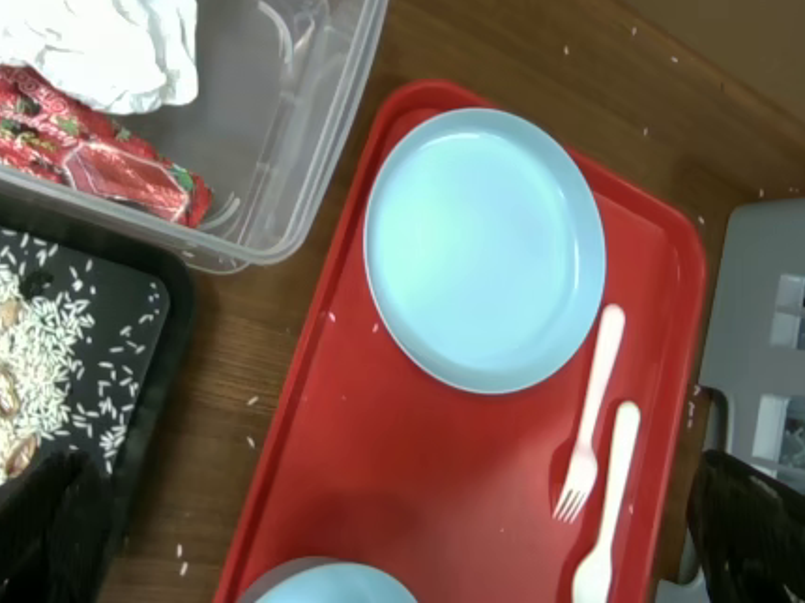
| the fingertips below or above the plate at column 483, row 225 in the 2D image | below |
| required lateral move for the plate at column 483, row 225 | right |
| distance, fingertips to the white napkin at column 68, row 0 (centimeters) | 28.9 |
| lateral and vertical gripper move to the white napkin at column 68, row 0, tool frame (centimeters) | 15.5 left / 6.0 up |
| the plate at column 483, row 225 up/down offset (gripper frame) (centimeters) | 8.3 down |
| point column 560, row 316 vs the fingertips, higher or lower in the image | higher |
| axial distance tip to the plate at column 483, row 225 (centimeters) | 31.0 |
